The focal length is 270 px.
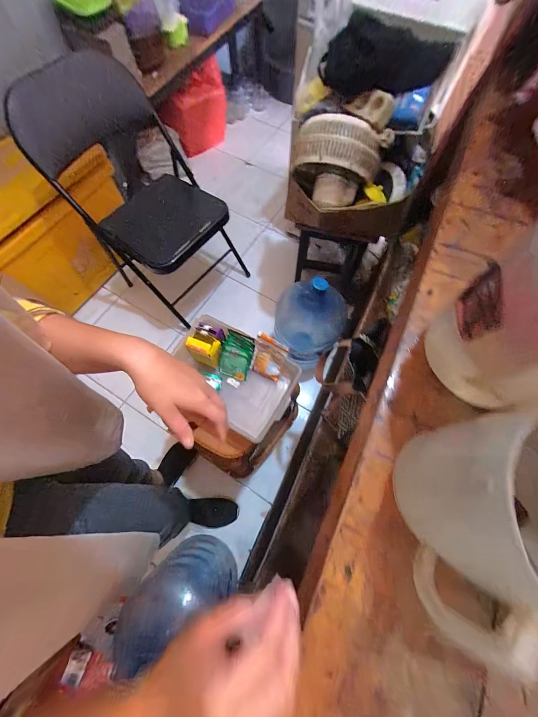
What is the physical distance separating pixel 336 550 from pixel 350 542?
0.016 metres

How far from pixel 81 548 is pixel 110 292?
1.365 m

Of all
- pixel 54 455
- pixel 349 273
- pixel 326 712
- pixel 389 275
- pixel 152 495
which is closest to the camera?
pixel 326 712

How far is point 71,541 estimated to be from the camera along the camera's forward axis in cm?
26.6

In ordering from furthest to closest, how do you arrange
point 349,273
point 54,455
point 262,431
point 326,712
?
point 349,273
point 262,431
point 54,455
point 326,712

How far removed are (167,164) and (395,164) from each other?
1.276 meters

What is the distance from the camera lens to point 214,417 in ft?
1.048

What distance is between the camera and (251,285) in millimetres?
1503

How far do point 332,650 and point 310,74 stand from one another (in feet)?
3.527

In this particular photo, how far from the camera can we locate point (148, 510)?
0.622 meters

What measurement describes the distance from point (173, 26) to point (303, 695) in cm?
198.9

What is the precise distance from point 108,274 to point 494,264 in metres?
1.374

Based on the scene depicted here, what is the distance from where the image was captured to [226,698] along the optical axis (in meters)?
0.174

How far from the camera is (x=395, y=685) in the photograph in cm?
21.3

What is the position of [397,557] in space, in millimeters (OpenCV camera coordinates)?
(119, 185, 247)

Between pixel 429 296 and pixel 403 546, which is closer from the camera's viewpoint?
pixel 403 546

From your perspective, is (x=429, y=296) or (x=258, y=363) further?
(x=258, y=363)

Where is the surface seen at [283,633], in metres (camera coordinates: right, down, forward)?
(0.011, 0.198, 0.192)

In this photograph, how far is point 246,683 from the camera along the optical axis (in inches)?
6.96

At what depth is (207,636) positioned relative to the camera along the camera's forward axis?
20.4 centimetres

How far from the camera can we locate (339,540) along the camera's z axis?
9.85 inches

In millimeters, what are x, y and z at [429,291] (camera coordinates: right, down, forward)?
(202, -85, 335)

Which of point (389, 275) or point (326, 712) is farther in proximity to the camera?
point (389, 275)
